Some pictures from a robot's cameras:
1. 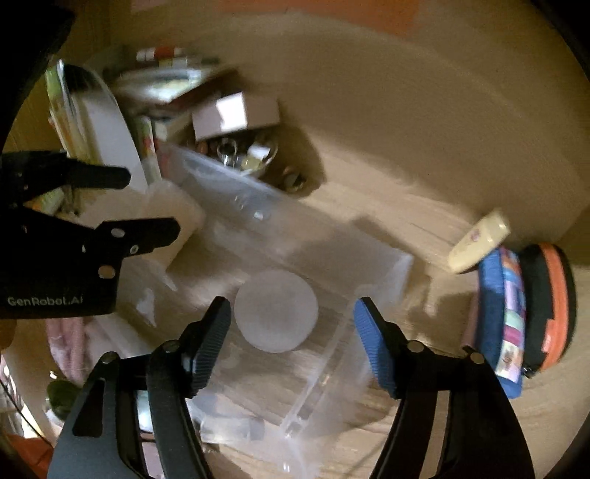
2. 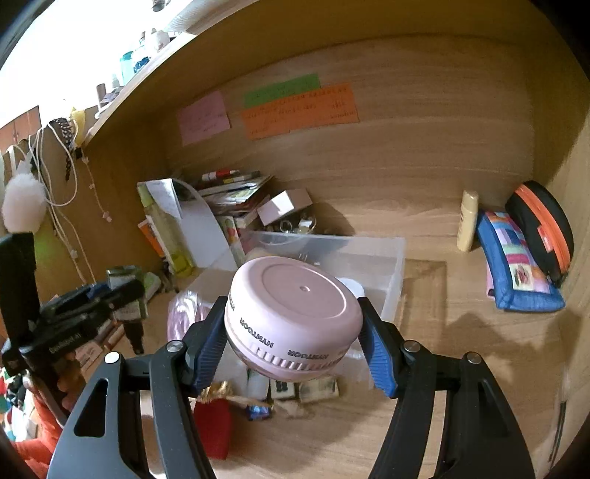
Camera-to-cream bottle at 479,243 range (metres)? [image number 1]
It's 0.196 metres away.
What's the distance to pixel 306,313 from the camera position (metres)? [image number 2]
0.084 metres, roughly.
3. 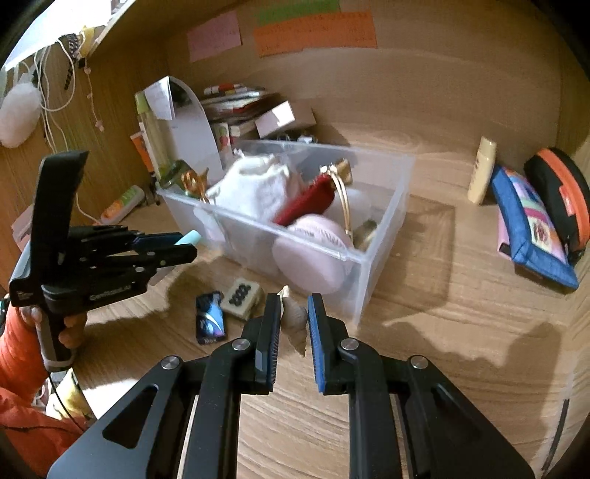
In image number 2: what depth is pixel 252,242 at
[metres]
Close to 0.391 metres.
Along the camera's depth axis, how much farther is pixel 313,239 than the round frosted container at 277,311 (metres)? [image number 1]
About 0.029 metres further away.
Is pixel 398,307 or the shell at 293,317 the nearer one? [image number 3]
It's the shell at 293,317.
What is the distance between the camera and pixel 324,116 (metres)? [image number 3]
That's 0.339 metres.
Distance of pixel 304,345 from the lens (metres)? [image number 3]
Roughly 0.121 metres from the viewpoint.
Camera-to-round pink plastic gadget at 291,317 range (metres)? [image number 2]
About 0.078 metres from the camera.
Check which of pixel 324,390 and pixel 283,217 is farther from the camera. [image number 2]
Pixel 283,217, it's more distant.
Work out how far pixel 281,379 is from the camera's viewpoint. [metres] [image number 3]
0.143 metres.
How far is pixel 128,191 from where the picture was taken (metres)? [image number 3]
I'd estimate 0.379 metres.
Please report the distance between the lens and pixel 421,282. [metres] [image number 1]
Depth: 0.233 metres.
